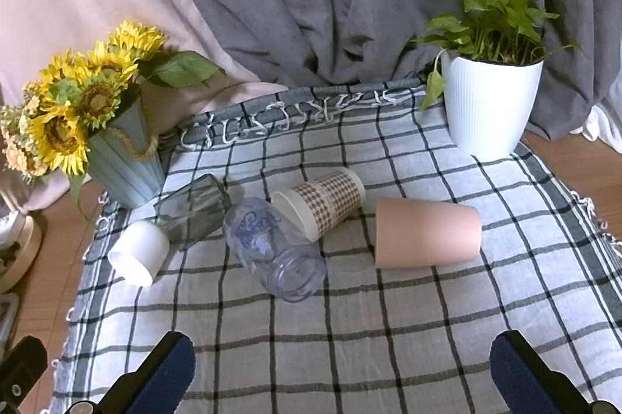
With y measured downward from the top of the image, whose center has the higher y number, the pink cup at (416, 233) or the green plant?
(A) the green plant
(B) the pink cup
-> (B) the pink cup
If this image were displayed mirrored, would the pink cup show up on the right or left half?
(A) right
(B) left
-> (B) left
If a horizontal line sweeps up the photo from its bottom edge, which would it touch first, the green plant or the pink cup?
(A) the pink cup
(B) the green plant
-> (A) the pink cup
